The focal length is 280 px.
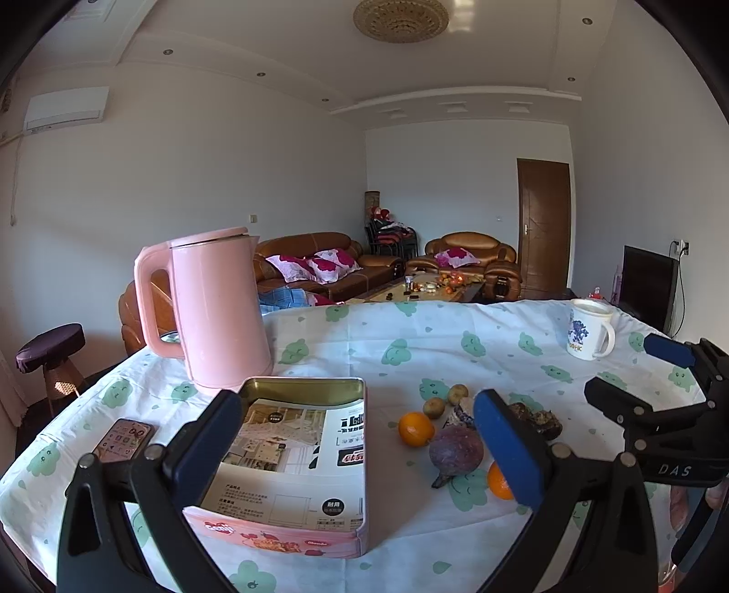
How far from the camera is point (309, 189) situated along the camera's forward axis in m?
3.415

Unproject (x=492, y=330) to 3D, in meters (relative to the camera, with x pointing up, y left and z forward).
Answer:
(-0.034, -0.259, 0.486)

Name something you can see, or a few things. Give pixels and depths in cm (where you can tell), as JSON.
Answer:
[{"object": "purple fruit", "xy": [456, 449], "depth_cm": 20.6}, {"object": "orange", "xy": [498, 481]}]

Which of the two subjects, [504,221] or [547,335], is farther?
[504,221]

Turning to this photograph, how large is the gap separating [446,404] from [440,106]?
4343 mm

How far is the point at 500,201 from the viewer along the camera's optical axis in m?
3.622

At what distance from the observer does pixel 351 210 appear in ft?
14.086

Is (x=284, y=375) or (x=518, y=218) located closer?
(x=284, y=375)

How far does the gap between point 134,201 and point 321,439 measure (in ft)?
8.048

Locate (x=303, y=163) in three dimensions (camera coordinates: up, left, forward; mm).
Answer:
(1952, 704, 3244)

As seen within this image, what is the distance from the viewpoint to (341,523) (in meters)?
0.178

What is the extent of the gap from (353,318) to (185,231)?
7.684 ft

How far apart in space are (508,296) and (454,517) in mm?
3273

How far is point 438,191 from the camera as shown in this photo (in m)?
4.039

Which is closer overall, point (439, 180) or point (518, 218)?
point (518, 218)

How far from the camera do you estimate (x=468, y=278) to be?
7.972 feet

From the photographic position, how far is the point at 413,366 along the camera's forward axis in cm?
42.4

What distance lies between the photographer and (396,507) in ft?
0.633
